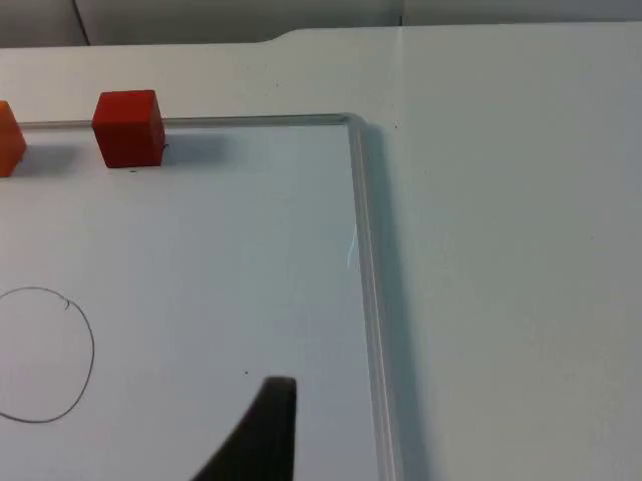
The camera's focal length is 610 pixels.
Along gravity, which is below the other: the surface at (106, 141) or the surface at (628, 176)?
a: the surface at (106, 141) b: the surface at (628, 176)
b
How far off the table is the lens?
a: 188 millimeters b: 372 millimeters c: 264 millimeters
b
